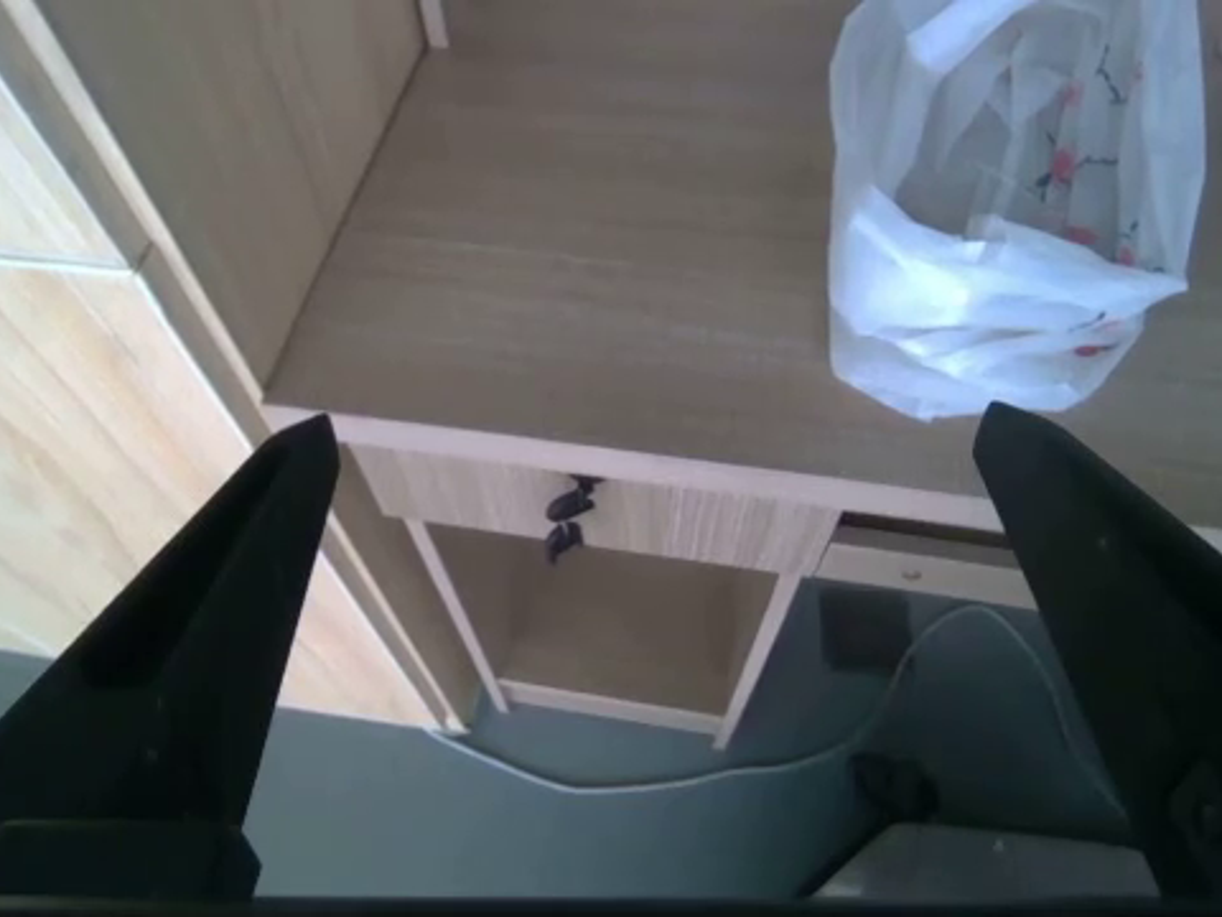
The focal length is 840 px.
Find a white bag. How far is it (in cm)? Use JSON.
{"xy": [1014, 103], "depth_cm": 55.1}
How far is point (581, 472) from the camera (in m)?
0.45
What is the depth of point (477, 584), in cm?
82.0
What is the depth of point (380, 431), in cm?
45.4
